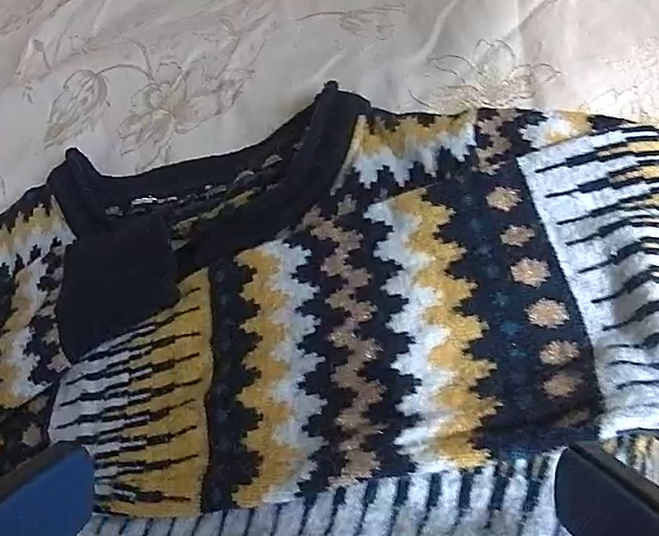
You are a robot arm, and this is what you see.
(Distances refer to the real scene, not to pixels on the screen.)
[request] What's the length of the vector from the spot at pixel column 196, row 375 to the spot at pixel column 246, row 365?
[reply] 2.5 cm
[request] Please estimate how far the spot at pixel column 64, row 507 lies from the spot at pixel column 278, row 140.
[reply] 27.8 cm
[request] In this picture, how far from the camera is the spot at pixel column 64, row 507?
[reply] 11.1 cm
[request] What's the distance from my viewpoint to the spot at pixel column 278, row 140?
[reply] 36.8 cm
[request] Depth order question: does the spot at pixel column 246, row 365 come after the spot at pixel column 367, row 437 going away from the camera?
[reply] Yes
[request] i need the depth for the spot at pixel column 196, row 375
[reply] 29.8 cm
